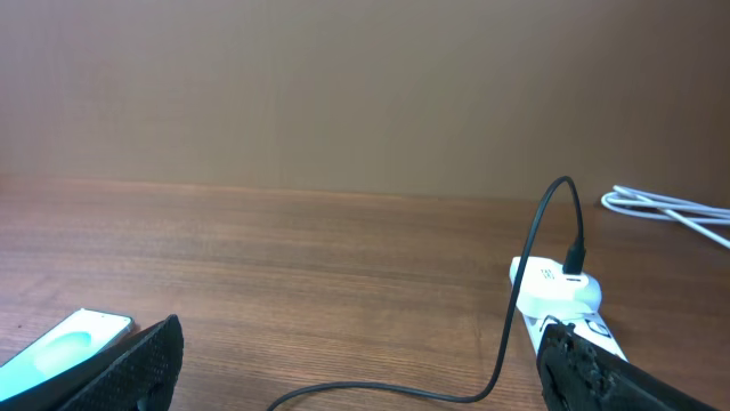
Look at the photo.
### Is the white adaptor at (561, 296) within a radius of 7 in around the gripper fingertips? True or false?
false

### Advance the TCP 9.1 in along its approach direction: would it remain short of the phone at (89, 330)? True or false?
false

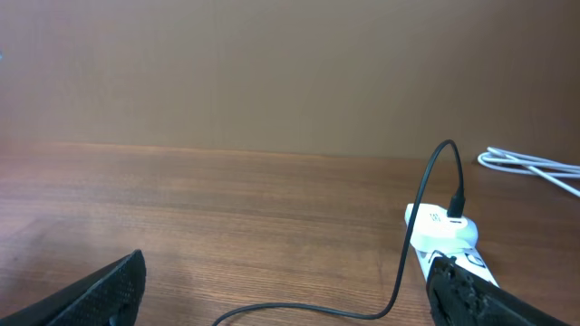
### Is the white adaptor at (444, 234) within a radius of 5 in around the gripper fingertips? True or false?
false

